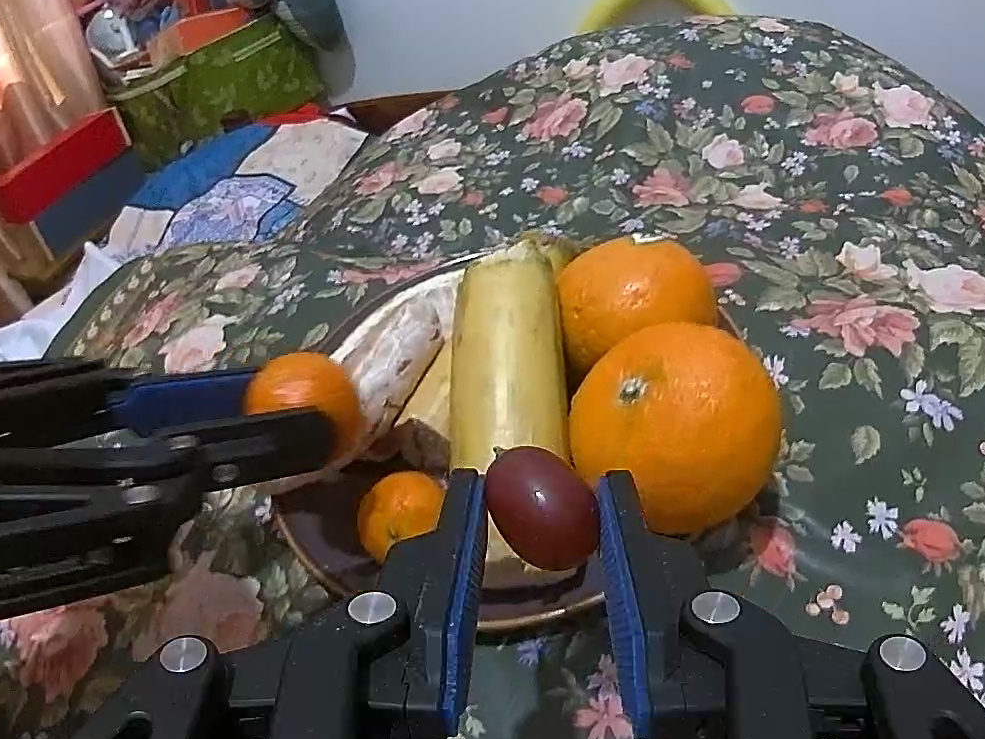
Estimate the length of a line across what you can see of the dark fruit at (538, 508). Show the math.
Real span ≈ 1.9 cm
Edge pixels: (504, 540), (576, 475)
Span in pixels = √((576 − 504)² + (540 − 475)²) = 97 px
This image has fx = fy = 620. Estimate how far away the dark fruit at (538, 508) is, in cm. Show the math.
Distance from the camera = focal length × real span / span in pixels = 620 × 1.9 / 97 = 12.1 cm
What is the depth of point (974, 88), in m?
1.084
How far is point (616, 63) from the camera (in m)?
0.547
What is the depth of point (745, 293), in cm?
28.6
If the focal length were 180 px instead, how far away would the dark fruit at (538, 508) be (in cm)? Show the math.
Distance from the camera = focal length × real span / span in pixels = 180 × 1.9 / 97 = 3.5 cm
